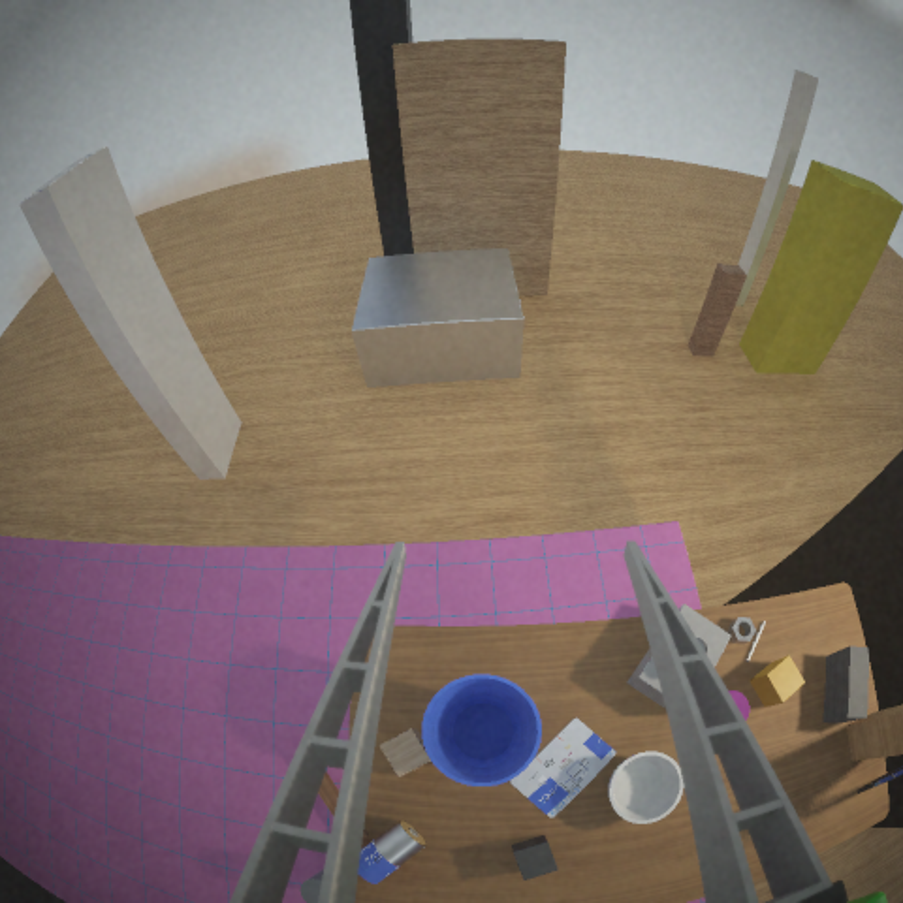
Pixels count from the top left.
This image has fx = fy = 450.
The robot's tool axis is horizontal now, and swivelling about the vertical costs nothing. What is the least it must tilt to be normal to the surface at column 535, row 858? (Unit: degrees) 89
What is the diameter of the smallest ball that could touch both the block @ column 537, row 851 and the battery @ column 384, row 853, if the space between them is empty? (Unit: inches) 2.9
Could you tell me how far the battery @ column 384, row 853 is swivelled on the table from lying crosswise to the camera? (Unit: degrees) 43
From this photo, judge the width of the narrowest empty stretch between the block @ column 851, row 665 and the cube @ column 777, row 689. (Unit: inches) 2.2
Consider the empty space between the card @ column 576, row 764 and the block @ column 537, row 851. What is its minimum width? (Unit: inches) 0.7
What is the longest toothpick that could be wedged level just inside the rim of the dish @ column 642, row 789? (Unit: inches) 2.4
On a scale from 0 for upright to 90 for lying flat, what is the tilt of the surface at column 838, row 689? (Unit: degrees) 0
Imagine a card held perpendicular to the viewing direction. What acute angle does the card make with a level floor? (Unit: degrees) 36
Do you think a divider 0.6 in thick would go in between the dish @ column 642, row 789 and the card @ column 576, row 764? No
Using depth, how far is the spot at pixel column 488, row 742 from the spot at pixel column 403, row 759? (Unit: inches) 3.1
